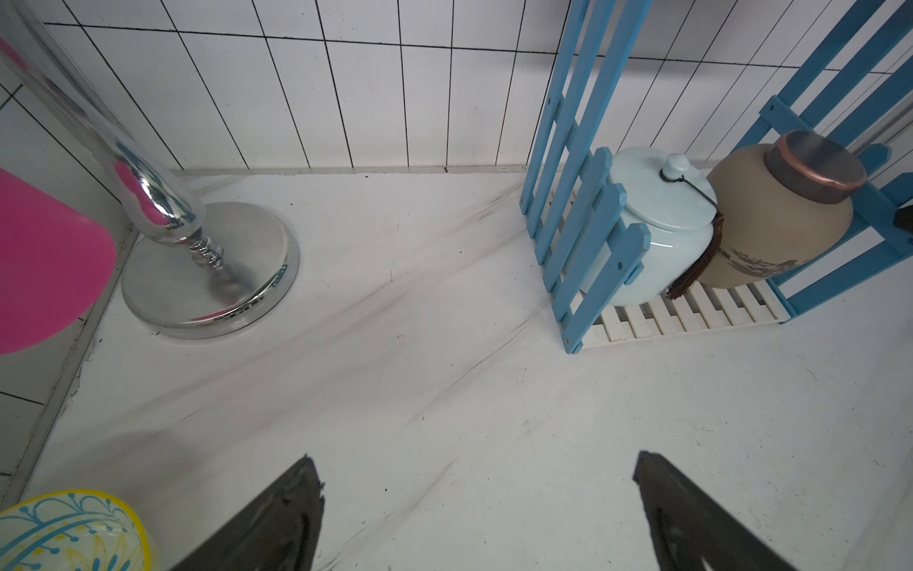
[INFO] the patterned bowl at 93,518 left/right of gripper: left
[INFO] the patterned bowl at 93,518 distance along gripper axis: 5.0 cm
